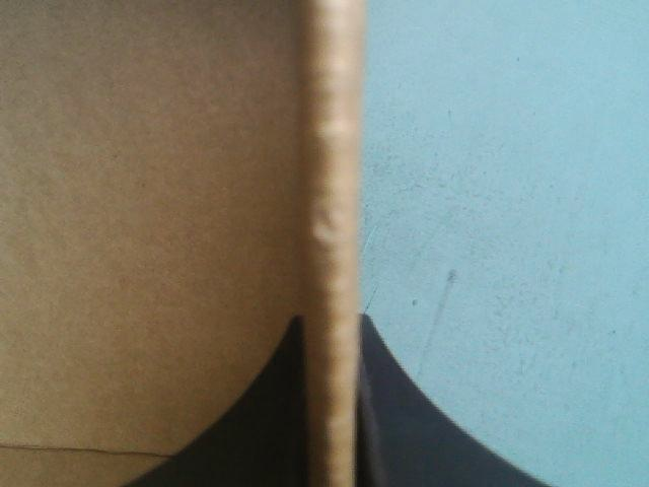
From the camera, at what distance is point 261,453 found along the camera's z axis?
66 millimetres

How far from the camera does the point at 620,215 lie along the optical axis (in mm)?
423

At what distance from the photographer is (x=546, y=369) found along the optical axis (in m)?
0.383

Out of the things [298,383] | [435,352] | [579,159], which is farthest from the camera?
[579,159]

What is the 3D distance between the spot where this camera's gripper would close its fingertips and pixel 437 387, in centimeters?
28.2

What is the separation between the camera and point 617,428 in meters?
0.374

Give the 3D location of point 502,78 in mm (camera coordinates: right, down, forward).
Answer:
(161, -127, 454)

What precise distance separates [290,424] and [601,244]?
41.2cm

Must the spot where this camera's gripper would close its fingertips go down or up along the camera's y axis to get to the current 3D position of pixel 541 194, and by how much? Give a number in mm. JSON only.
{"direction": "up", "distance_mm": 54}

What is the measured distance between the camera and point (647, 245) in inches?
16.42

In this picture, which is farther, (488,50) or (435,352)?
(488,50)

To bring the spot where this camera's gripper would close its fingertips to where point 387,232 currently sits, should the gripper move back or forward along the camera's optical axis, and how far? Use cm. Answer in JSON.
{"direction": "forward", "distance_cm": 28.5}

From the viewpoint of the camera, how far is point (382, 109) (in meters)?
0.439

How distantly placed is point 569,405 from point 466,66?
11.53 inches

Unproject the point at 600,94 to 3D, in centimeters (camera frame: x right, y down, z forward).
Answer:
(25.0, -11.3, 45.6)

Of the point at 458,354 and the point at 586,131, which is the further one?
the point at 586,131

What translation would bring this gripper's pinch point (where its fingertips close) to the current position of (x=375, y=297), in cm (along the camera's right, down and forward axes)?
(4.0, 2.9, 26.9)

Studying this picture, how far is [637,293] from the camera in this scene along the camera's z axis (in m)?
0.405

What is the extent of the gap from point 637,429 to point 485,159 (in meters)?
0.234

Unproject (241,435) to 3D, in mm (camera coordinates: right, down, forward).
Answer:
(-12, 31, 71)

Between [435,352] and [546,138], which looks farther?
[546,138]

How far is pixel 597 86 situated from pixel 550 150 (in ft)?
0.272

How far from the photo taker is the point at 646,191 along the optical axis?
0.431m

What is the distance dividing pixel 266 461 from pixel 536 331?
14.71 inches

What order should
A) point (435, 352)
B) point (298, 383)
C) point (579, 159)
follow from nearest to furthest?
point (298, 383) → point (435, 352) → point (579, 159)

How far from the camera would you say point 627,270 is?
41.0 centimetres

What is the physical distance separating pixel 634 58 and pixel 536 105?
0.112 metres
